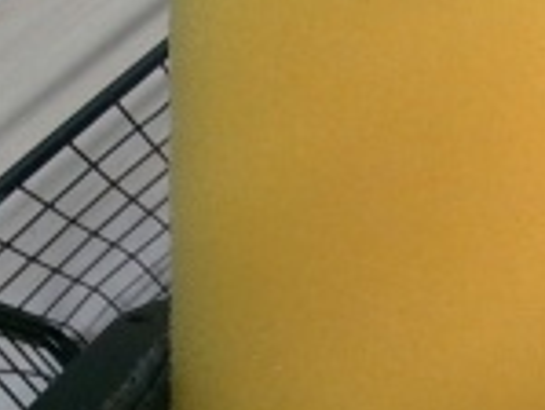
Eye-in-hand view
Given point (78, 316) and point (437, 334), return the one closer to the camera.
Point (437, 334).

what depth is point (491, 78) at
7.5 cm.

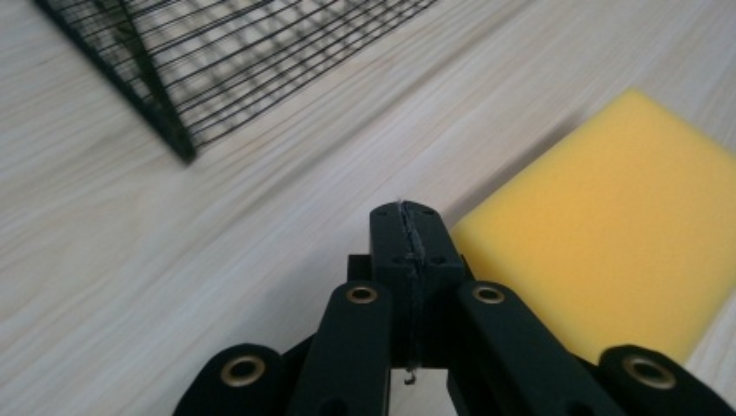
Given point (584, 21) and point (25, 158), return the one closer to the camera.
Point (25, 158).

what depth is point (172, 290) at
13.2 cm.

